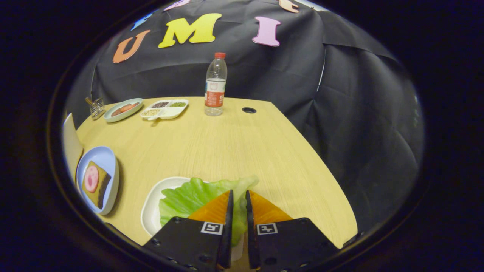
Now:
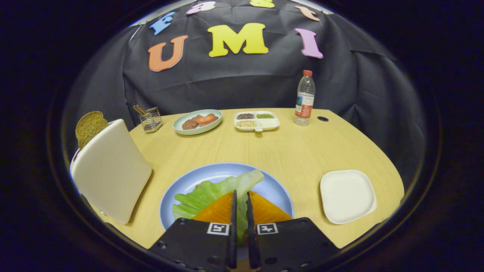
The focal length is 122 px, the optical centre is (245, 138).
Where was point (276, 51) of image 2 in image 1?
[222, 39]
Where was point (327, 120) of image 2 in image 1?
[254, 112]
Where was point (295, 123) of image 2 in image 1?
[204, 113]
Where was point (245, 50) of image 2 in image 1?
[191, 39]
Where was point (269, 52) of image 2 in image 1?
[215, 41]
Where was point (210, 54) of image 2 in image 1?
[159, 45]
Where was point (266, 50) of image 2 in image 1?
[212, 39]
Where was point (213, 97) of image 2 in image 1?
[152, 86]
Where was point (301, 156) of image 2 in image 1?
[168, 149]
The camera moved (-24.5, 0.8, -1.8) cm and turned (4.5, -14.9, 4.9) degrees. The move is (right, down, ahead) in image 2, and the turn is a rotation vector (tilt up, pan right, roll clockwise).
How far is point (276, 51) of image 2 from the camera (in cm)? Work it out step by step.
Same point in image 1: (222, 39)
Lens distortion: too large to triangulate
Depth ≈ 52.9 cm
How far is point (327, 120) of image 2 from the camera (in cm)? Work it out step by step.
Same point in image 1: (254, 112)
Lens distortion: too large to triangulate
Depth ≈ 49.6 cm
